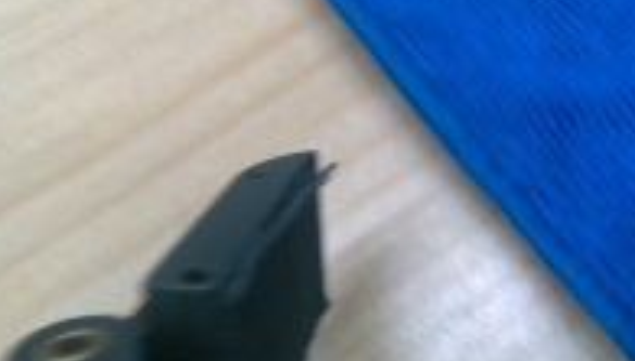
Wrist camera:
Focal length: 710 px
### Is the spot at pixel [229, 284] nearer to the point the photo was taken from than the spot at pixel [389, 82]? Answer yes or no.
yes

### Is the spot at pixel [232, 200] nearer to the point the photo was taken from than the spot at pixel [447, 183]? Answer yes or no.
yes

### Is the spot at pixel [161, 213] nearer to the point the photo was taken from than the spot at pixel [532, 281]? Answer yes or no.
no

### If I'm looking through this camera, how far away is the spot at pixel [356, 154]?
Around 126 mm.

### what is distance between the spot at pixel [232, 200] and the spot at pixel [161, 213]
~47 mm

